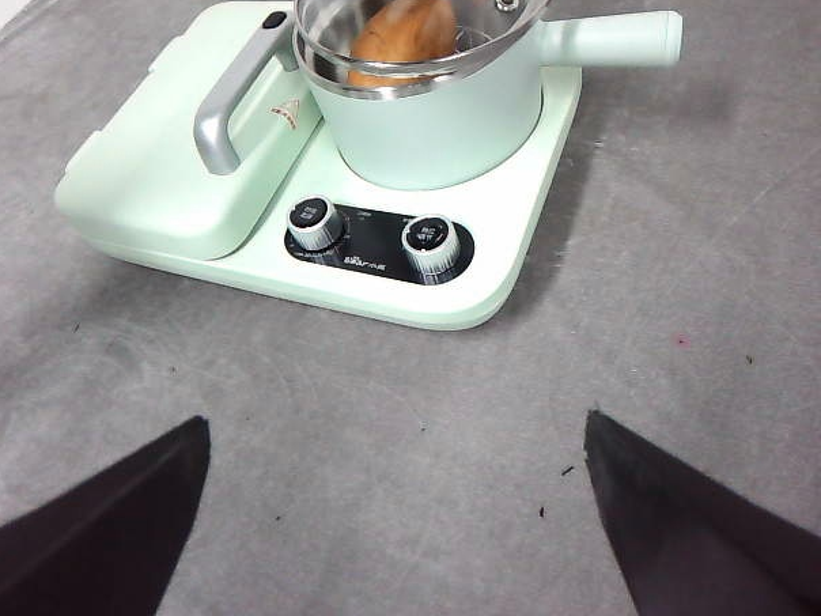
### Tell me the end-effector-frame translation to the potato at <407, 27>.
right: 0.006 meters, then up: 0.084 meters, then forward: 0.304 meters

